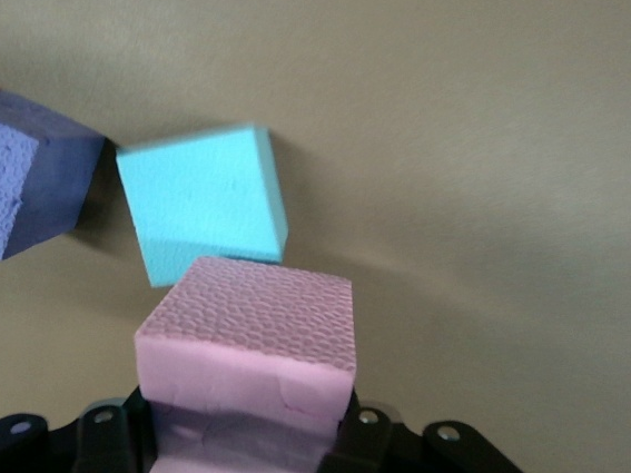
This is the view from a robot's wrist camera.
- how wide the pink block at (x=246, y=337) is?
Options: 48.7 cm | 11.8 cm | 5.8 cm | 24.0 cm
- 5.8 cm
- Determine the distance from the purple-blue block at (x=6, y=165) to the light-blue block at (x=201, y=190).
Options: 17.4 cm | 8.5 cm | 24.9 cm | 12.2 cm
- 8.5 cm
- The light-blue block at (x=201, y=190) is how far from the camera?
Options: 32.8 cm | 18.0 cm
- 18.0 cm
